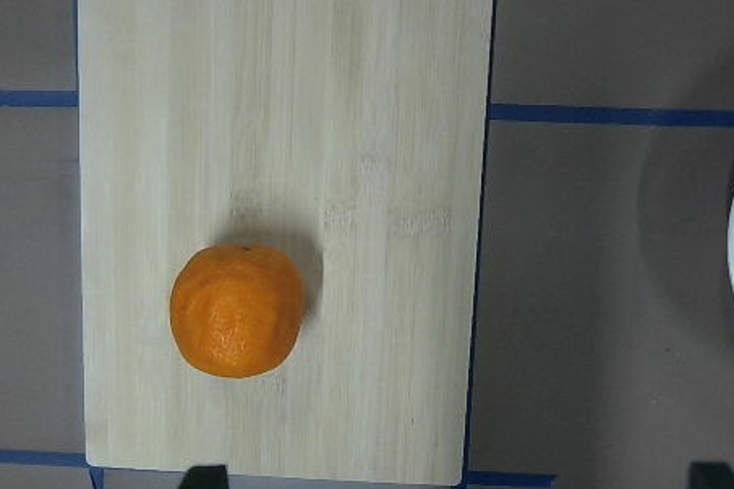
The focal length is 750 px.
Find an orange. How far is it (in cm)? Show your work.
Location: (238, 295)
Endpoints: (170, 311), (303, 311)
Size in the image = 303 − 170 = 133 px
Actual size ≈ 7.3 cm
Distance = focal length × actual size / size in the image = 750 × 7.3 / 133 = 41.2 cm
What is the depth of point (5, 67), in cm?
45.9
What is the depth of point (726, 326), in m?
0.473
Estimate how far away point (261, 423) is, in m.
0.482
